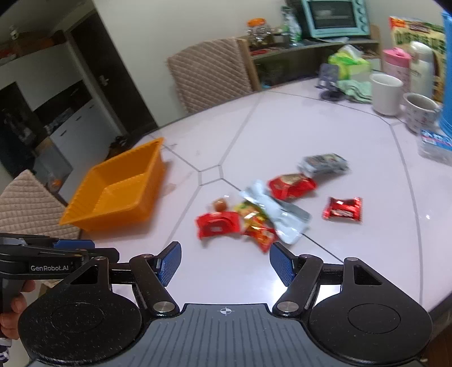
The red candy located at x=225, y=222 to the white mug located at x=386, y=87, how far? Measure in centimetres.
45.1 cm

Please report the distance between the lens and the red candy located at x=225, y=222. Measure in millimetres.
300 mm

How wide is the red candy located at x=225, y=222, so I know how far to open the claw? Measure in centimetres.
3.4 cm

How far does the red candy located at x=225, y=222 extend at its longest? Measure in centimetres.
6.1 cm

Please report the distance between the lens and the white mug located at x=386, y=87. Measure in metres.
0.317 m

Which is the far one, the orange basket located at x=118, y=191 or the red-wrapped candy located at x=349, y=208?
The orange basket

